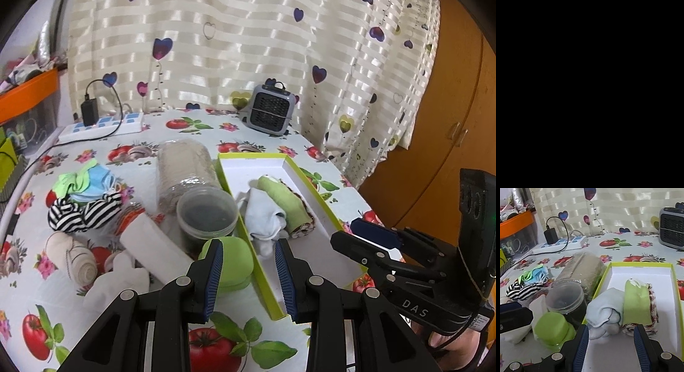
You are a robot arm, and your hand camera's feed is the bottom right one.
### Estimate the distance that separates the spot at [549, 248] and the grey heater seen at [675, 231]. [cm] Digits only.
49.2

### how much further is the grey heater seen at [675, 231] than the green roll seen at [637, 301] from the cam
[cm] Digits only.
15.5

### So how far is the crumpled white cloth seen at [606, 310] from the green roll seen at [637, 301], in cm? Digits only.
5.4

### Find the distance between the crumpled white cloth seen at [606, 310] and the camera. [cm] Digits only.
21.0

### What distance is the spot at [646, 355] from the camera at, in cm? Digits only.
7.3

### For this photo, is the spot at [682, 341] or the spot at [599, 251] closer to the camera?
spot at [682, 341]

### What's the camera's distance to the spot at [606, 277], in cm? Digits only.
32.3

### Is the spot at [549, 248] more distant from the camera than 29 cm? (Y/N)
Y.

